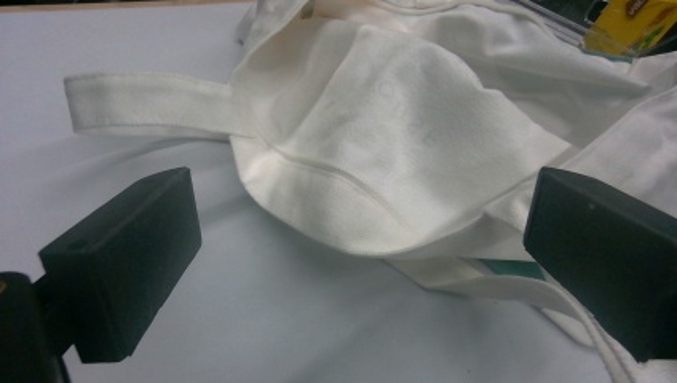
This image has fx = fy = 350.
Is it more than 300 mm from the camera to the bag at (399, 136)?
Nope.

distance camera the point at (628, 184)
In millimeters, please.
143

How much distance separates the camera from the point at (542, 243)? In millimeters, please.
84

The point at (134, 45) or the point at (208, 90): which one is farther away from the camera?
point at (134, 45)

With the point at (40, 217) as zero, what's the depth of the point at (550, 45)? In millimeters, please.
78

